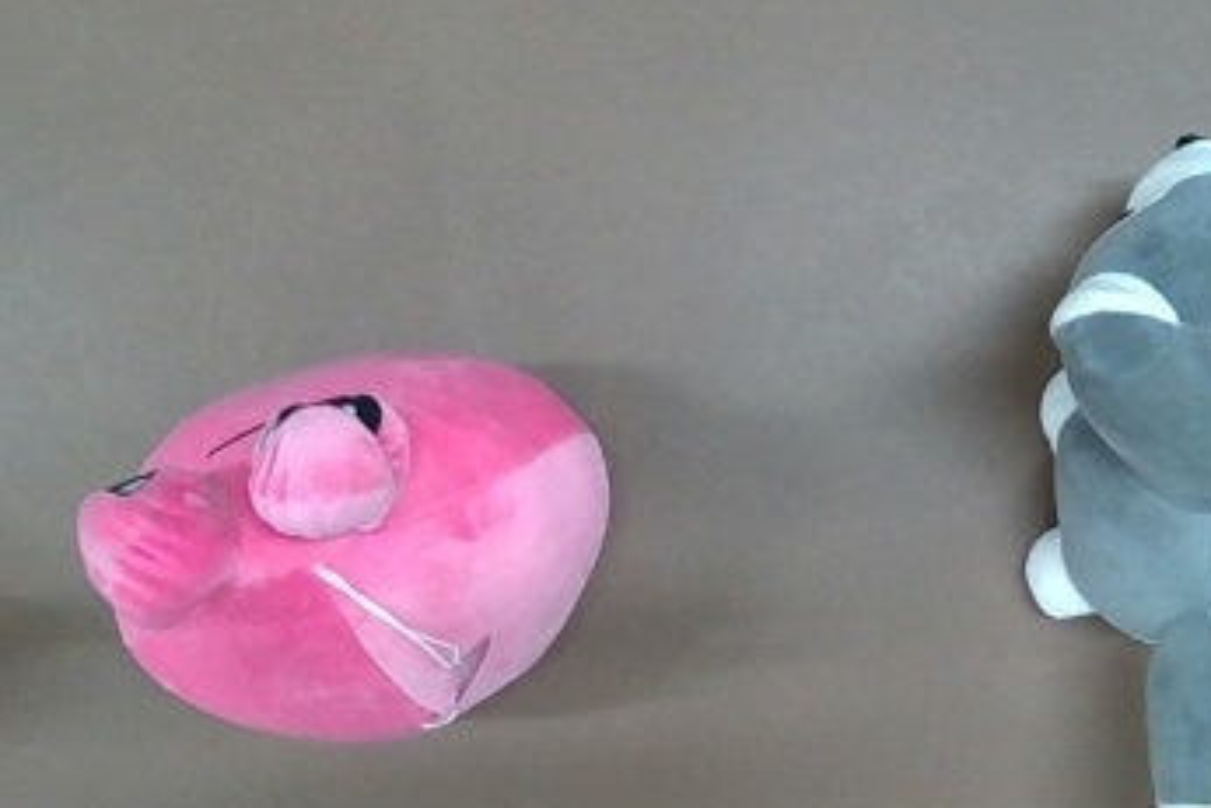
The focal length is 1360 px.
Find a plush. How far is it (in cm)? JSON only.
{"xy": [351, 547], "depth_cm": 44.7}
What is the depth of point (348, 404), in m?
0.43
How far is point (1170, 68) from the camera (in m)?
0.58
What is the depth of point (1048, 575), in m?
0.58
